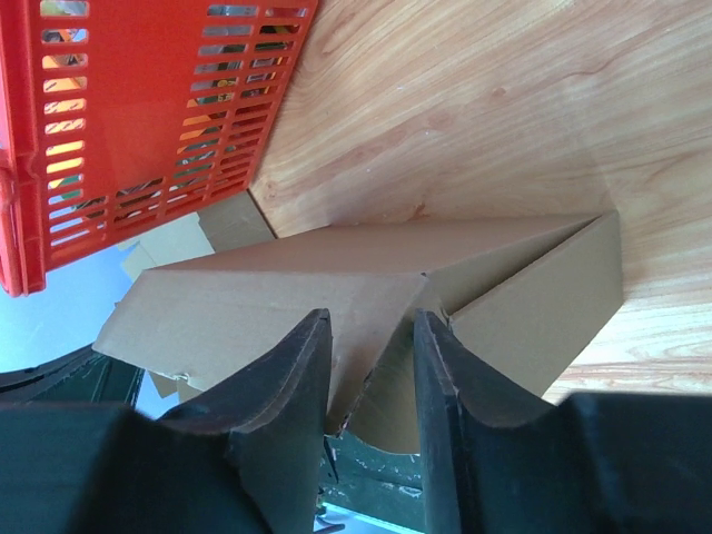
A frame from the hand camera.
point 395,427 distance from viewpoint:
15.1 centimeters
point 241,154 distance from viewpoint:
46.7 centimeters
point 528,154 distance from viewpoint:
30.4 centimeters
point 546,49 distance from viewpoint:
27.7 centimeters
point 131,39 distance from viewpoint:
28.6 centimeters
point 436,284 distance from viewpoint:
16.2 centimeters
